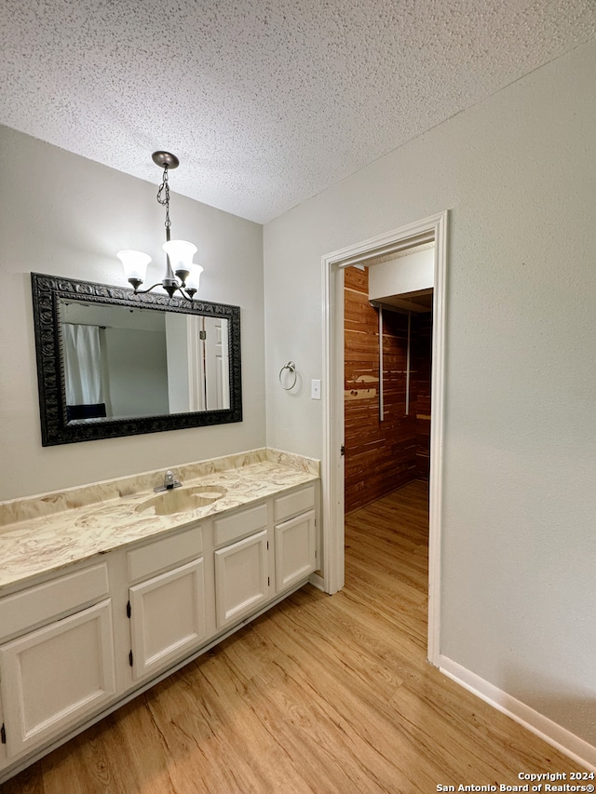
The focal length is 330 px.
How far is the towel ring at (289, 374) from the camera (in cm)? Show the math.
Edges: (288, 361), (288, 392)
Actual size ~ 20.9 cm
Size in the image = 392 - 361 = 31 px
Distance from the camera = focal length * actual size / size in the image = 330 * 20.9 / 31 = 222.5 cm
